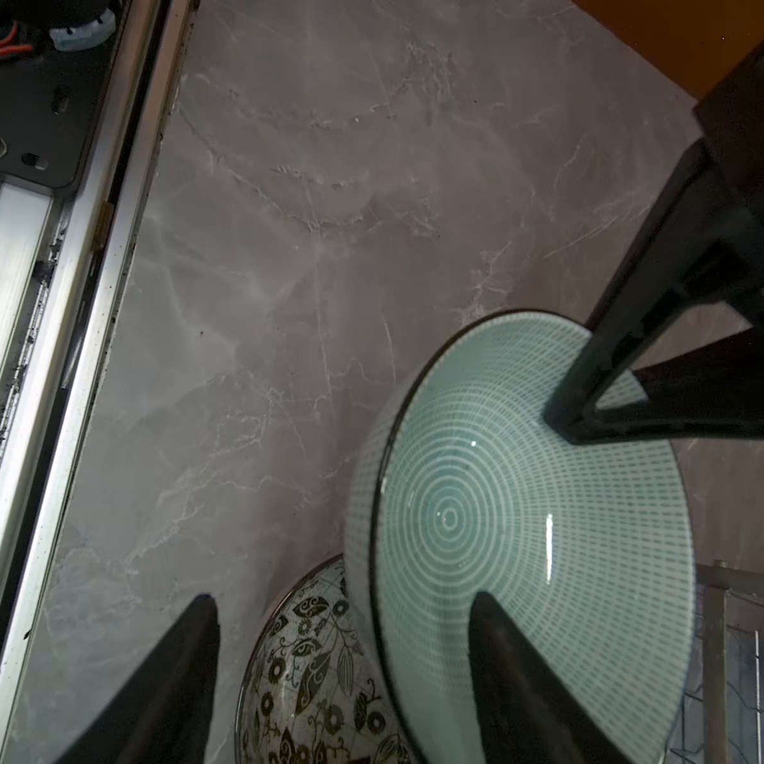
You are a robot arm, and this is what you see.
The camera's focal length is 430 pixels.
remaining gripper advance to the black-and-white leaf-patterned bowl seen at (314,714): 2in.
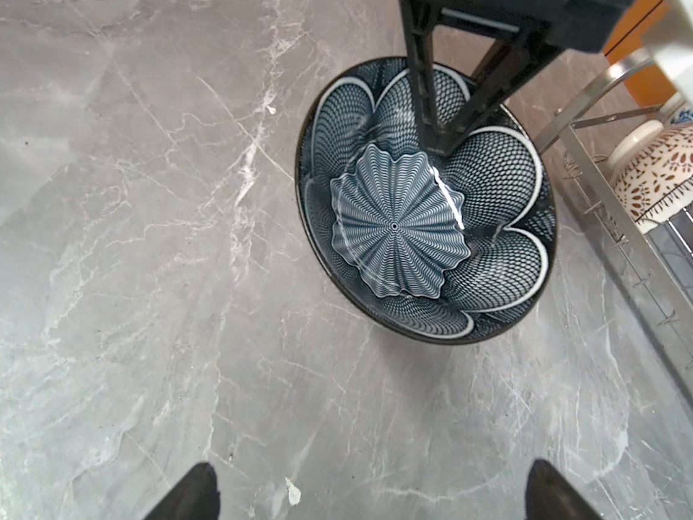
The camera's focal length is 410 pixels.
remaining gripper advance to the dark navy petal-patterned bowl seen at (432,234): 5in.
